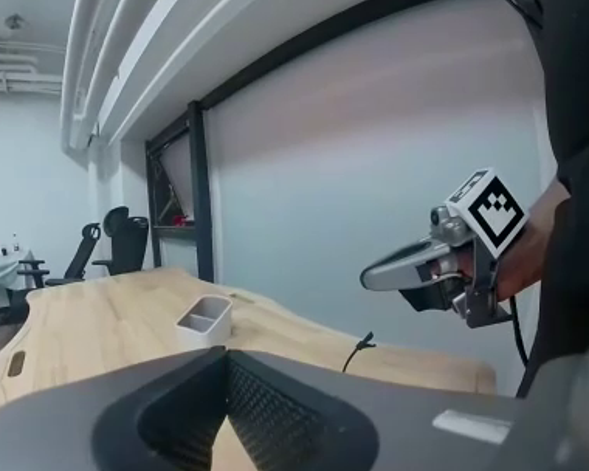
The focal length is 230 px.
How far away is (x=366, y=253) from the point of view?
3.219ft

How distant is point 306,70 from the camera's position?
3.295 feet

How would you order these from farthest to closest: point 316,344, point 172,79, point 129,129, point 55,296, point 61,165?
point 61,165 → point 129,129 → point 172,79 → point 55,296 → point 316,344

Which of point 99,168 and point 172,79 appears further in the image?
point 99,168

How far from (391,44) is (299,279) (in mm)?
1104

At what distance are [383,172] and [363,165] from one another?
88 millimetres

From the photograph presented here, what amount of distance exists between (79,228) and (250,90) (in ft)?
9.850

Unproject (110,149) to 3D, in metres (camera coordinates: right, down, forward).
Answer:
(-2.155, -1.092, 2.149)

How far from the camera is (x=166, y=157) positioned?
2.111 m

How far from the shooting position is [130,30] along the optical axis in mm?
795

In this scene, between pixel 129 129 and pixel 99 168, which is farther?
pixel 99 168

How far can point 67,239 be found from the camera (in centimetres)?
218.6

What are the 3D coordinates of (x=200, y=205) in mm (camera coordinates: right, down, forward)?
(-647, -218, 1534)

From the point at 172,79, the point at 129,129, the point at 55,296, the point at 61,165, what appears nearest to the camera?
the point at 55,296

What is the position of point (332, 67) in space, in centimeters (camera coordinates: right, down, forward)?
(20.4, -72.5, 92.7)

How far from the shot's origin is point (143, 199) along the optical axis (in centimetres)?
214.5

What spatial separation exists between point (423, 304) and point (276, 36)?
47.58 inches

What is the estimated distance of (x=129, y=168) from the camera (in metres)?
2.012

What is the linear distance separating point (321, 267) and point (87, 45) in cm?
182.5

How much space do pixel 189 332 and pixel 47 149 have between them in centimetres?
369.2

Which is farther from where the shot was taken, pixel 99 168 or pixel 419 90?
pixel 99 168

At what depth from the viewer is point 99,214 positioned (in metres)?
2.283

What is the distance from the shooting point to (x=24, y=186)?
1.683m
